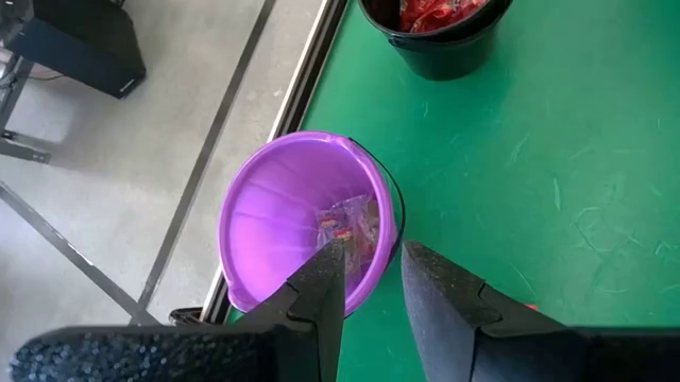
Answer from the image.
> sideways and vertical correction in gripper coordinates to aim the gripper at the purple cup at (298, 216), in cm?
The gripper should go 6.4 cm left and 10.8 cm down.
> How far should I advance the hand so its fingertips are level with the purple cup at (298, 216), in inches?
It's 10.8 in.
